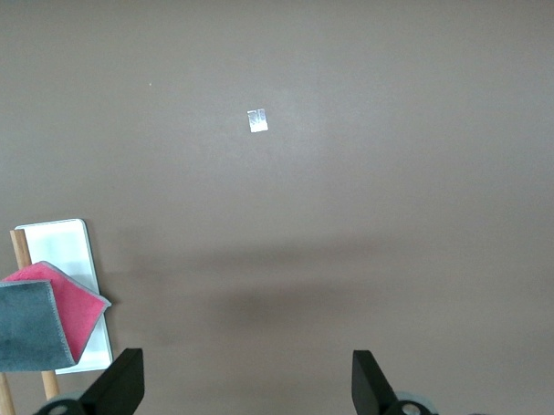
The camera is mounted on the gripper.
1. Tell me the gap between the fingertips and the cloth @ (32,315).
391 mm
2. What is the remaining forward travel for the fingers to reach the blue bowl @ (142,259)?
I can't answer that: there isn't a blue bowl in the photo.
